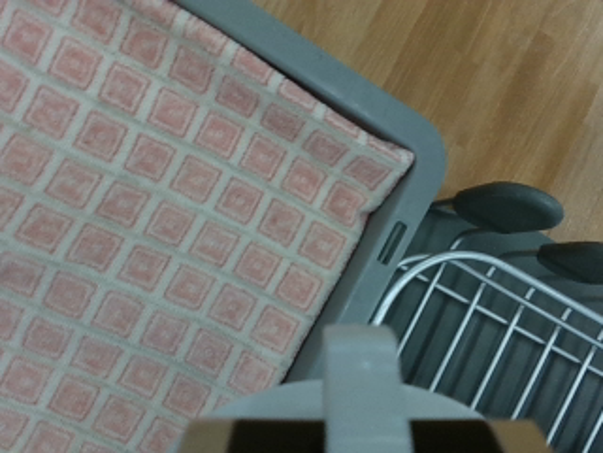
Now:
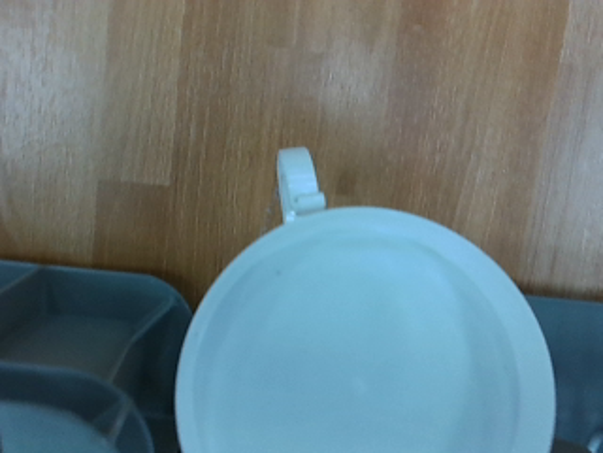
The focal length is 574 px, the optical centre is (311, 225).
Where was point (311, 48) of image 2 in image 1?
[473, 60]
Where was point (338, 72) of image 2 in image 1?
[481, 78]
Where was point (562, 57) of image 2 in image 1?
[585, 120]
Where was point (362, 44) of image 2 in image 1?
[497, 69]
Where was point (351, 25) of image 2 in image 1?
[495, 57]
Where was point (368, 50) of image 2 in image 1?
[499, 73]
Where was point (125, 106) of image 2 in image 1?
[371, 46]
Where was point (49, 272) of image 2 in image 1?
hidden
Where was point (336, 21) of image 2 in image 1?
[489, 52]
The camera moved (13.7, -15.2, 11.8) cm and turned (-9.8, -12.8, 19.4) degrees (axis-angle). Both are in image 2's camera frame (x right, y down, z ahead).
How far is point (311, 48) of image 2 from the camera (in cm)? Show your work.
Same point in image 1: (473, 60)
Lens distortion: small
Corrected for the turn = (473, 60) rotated by (9.8, 12.8, -19.4) degrees = (544, -149)
Parallax in x = 544 − 311 = 233 px
Pixels from centre = 544 − 311 = 233 px
Depth = (focal length × move right − pixels from centre × move ahead) / parallax = (574 × 13.7 − 233 × 11.8) / 233 = (7863.8 − 2749.4) / 233 = 5114.4 / 233 = 22.0 cm
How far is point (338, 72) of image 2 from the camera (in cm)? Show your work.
Same point in image 1: (481, 78)
Lens distortion: small
Corrected for the turn = (481, 78) rotated by (9.8, 12.8, -19.4) degrees = (560, -132)
Parallax in x = 560 − 338 = 222 px
Pixels from centre = 560 − 311 = 249 px
Depth = (focal length × move right − pixels from centre × move ahead) / parallax = (574 × 13.7 − 249 × 11.8) / 222 = (7863.8 − 2938.2) / 222 = 4925.6 / 222 = 22.2 cm
